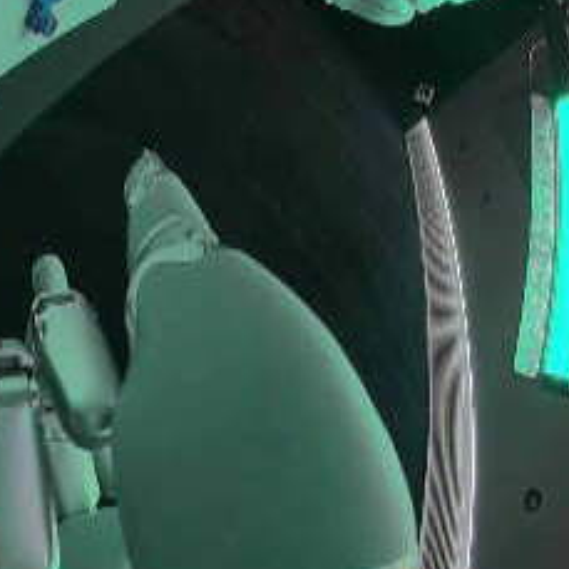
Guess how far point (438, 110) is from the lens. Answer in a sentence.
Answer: From the viewpoint of this photo, point (438, 110) is 262 cm away.
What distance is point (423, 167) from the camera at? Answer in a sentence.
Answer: The range from the camera to point (423, 167) is 235 cm.
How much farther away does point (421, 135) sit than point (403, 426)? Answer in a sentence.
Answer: Relative to the camera, point (421, 135) is deeper than point (403, 426) by 131 cm.
